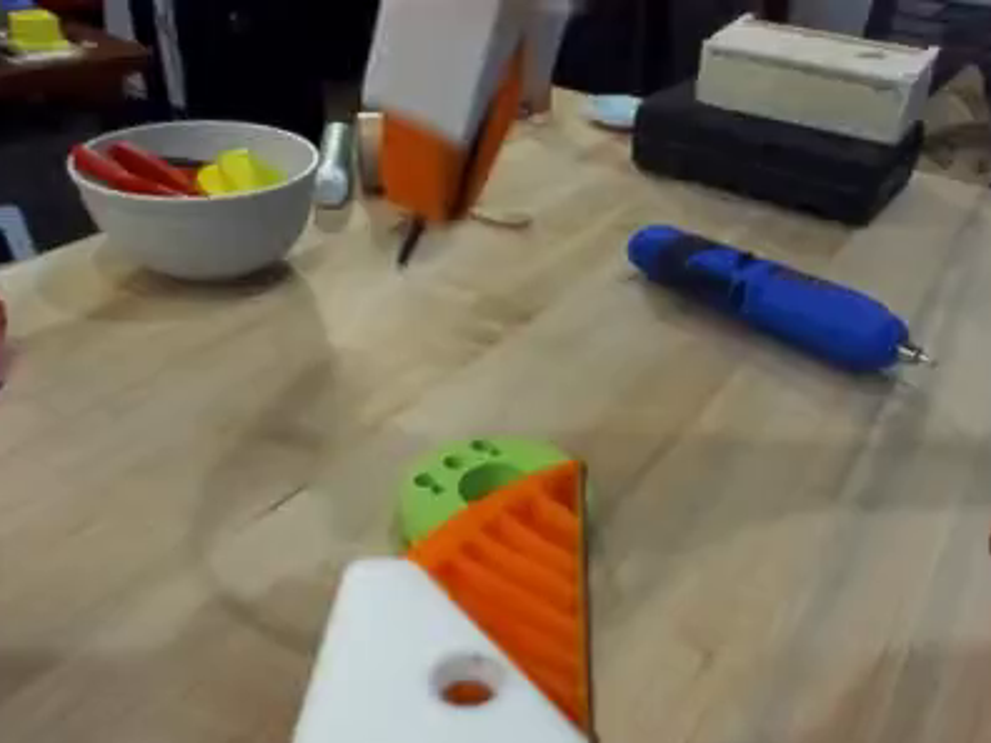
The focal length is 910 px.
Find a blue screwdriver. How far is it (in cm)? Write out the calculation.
Pixel: (807, 311)
Edge pixels: (628, 251), (928, 356)
Span in the image = √((928 - 628)² + (356 - 251)²) = 318 px
Actual span ≈ 21.6 cm
Distance = focal length × actual span / span in the image = 910 × 21.6 / 318 = 61.8 cm
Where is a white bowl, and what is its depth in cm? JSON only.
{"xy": [201, 238], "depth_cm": 55.7}
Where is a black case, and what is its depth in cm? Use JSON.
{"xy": [824, 173], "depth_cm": 76.0}
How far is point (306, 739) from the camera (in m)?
0.121
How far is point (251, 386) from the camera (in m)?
0.512
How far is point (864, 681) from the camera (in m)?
0.373
